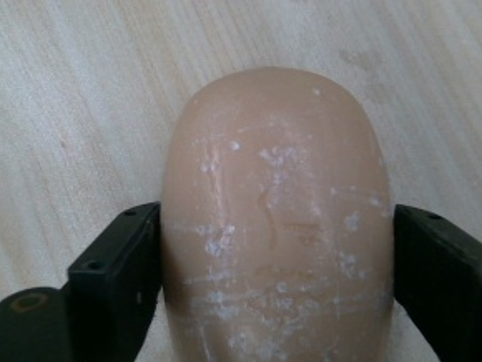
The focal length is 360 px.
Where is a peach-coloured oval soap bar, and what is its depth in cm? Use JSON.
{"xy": [278, 229], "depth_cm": 7.1}
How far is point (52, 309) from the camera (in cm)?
6.1
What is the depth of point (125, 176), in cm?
10.7
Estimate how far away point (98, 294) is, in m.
0.063
